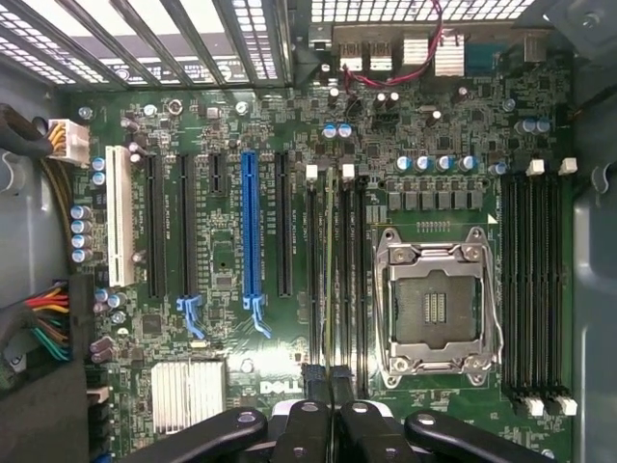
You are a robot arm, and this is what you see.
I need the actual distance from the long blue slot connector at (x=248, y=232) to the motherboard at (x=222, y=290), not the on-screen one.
1.7 inches
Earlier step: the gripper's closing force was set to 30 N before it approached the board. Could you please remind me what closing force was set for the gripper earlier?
The gripper's closing force was set to 30 N.
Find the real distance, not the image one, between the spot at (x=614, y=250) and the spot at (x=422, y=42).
6.4 inches
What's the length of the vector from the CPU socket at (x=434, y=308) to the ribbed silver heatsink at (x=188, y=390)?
6.4 inches
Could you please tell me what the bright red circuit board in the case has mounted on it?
The circuit board is actually green, not red, and it has slots, capacitors and a metal-framed socket on it.
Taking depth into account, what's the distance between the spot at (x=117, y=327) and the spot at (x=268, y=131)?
6.3 inches
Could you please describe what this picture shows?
The picture looks down into an open computer case with a green circuit board full of slots and components, while a black gripper reaches in from the bottom edge.
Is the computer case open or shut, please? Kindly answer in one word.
Open
